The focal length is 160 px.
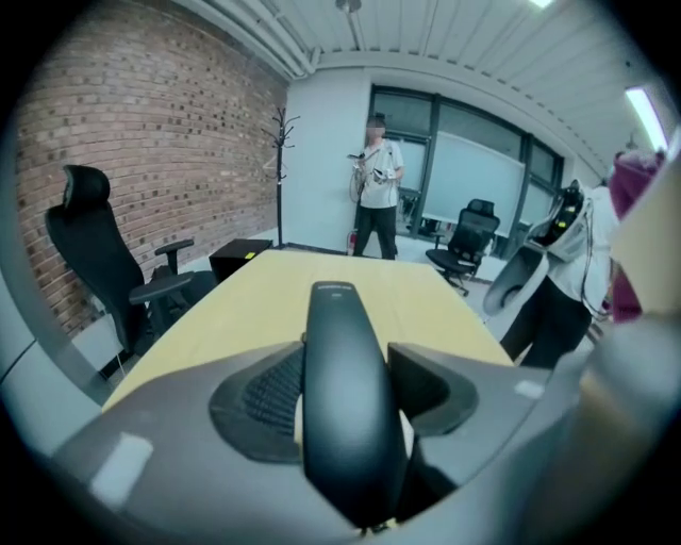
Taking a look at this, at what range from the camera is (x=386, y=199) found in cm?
153.3

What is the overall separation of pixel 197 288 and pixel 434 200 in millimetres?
2816

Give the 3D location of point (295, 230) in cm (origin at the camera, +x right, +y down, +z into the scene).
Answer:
(-78.4, -57.2, 250.1)

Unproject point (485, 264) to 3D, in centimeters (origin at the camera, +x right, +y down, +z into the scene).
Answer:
(215.9, -1.8, 197.6)

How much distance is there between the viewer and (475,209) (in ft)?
4.894

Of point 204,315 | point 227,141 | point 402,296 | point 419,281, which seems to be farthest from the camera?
point 227,141

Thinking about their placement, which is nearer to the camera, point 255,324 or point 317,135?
point 255,324

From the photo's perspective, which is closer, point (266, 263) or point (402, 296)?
point (402, 296)

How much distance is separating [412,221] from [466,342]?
97.45 inches

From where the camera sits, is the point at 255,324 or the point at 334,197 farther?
the point at 334,197

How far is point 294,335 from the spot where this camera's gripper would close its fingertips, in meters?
0.162

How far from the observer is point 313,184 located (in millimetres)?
2146

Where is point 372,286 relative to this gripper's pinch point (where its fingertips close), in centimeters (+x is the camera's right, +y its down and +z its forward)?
(6.5, 0.0, 28.7)

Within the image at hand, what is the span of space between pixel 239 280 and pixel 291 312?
0.589 ft

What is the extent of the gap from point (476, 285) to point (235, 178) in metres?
3.330

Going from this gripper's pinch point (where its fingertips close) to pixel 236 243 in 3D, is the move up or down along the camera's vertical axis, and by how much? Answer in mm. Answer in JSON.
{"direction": "up", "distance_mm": 245}

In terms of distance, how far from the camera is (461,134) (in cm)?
159.6

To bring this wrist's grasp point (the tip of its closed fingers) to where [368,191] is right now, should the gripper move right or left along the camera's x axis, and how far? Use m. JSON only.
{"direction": "right", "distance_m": 0.249}

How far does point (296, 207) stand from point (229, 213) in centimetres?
108.0

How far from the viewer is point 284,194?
7.388ft

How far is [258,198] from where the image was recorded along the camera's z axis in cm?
178.0

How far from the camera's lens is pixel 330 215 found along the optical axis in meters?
2.320

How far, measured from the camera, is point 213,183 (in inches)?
44.34

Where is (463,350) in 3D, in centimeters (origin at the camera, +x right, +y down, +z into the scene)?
(20.8, 14.8, 22.2)

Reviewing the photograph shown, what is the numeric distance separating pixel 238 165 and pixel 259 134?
19.70 inches

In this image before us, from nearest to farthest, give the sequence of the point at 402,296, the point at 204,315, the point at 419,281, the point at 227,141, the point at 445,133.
the point at 204,315, the point at 402,296, the point at 419,281, the point at 227,141, the point at 445,133

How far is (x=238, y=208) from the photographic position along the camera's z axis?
4.994 ft
